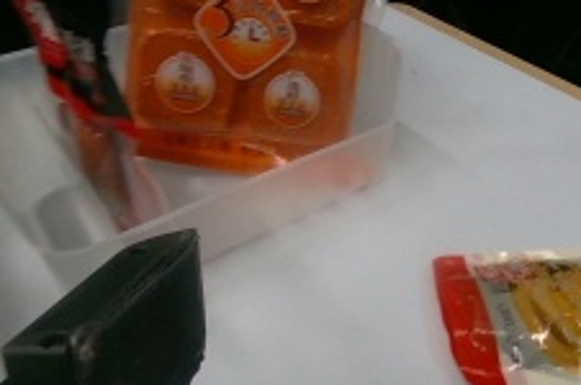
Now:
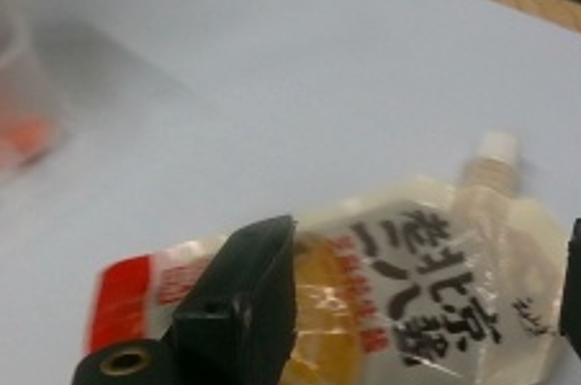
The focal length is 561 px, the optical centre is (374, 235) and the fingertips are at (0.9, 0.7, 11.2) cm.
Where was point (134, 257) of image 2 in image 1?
[453, 256]
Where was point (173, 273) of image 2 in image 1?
[480, 268]
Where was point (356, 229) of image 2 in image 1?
out of view
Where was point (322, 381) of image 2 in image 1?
out of view
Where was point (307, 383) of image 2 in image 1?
out of view
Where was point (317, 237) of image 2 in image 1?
[575, 264]
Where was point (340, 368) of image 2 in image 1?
out of view
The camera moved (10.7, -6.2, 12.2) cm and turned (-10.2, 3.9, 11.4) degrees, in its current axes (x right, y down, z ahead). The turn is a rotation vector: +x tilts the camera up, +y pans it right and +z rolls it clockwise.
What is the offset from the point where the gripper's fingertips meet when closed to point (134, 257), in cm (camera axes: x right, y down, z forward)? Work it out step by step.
Same point in image 1: (453, 256)
Lens distortion: small
With the camera's turn undone = (453, 256) rotated by (10.2, -3.9, -11.4) degrees = (408, 144)
Disparity in x = 408 − 134 = 274 px
Pixels from centre = 408 − 374 = 34 px
Depth = (focal length × move right − pixels from centre × move ahead) / disparity = (561 × 10.7 − 34 × 12.2) / 274 = (6002.7 − 414.8) / 274 = 5587.9 / 274 = 20.4 cm
Right of the camera = (x − centre x) × depth / focal length = (134 − 374) × 20.4 / 561 = -8.7 cm
Down from the camera = (y − centre y) × depth / focal length = (257 − 235) × 20.4 / 561 = 0.8 cm
Offset = (right, down, depth) − fingertips = (-8.7, 0.8, 20.4) − (0.9, 0.7, 11.2) = (-9.6, 0.1, 9.2) cm
Is that point where the fingertips would close? no
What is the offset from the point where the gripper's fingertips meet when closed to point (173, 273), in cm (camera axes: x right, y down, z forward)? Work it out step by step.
Same point in image 1: (480, 268)
Lens distortion: small
With the camera's turn undone = (480, 268) rotated by (10.2, -3.9, -11.4) degrees = (436, 151)
Disparity in x = 436 − 173 = 263 px
Pixels from centre = 436 − 374 = 62 px
Depth = (focal length × move right − pixels from centre × move ahead) / disparity = (561 × 10.7 − 62 × 12.2) / 263 = (6002.7 − 756.4) / 263 = 5246.3 / 263 = 19.9 cm
Right of the camera = (x − centre x) × depth / focal length = (173 − 374) × 19.9 / 561 = -7.1 cm
Down from the camera = (y − centre y) × depth / focal length = (273 − 235) × 19.9 / 561 = 1.3 cm
Offset = (right, down, depth) − fingertips = (-7.1, 1.3, 19.9) − (0.9, 0.7, 11.2) = (-8.0, 0.6, 8.7) cm
Is that point where the fingertips would close? no
